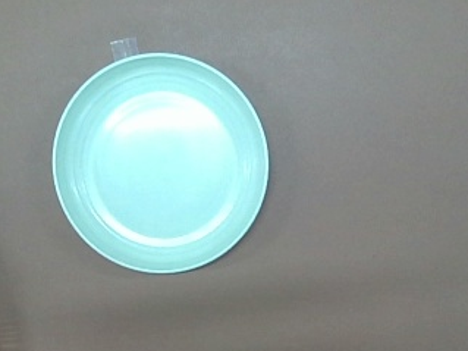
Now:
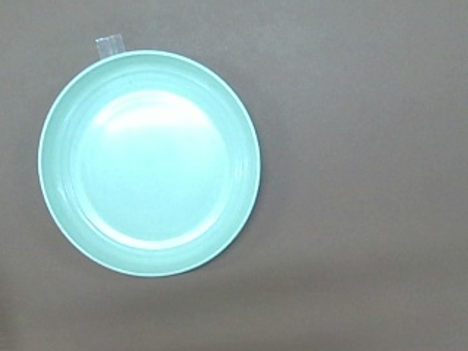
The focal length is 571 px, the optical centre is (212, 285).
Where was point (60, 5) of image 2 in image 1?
[77, 8]
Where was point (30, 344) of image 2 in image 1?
[39, 338]
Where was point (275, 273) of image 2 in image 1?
[281, 272]
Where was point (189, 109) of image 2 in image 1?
[200, 110]
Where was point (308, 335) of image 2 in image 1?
[313, 334]
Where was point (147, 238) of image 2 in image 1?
[157, 236]
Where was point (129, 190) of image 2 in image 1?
[140, 188]
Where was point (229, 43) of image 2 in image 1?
[240, 47]
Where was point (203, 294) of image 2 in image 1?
[210, 292]
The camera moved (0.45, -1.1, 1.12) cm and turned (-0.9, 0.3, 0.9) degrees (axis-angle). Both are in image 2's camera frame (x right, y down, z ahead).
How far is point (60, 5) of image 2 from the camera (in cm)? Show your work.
Match in image 1: (77, 8)
Lens distortion: small
Without the rotation = (77, 8) rotated by (0.9, -0.3, -0.9) degrees = (68, -1)
Parallax in x = 68 - 60 = 8 px, too small to triangulate
Depth by eye ≈ 49.7 cm
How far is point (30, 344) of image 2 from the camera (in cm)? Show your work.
Match in image 1: (39, 338)
Lens distortion: small
Without the rotation = (39, 338) rotated by (0.9, -0.3, -0.9) degrees = (37, 332)
Parallax in y = 332 - 344 = -12 px
Pixels from centre = 332 - 285 = 47 px
Depth = (focal length * move down - pixels from centre * move ahead) / parallax = (571 * (-1.1) - 47 * 1.12) / (-12) = (-628.1 - 52.64) / (-12) = -680.74 / (-12) = 56.7 cm
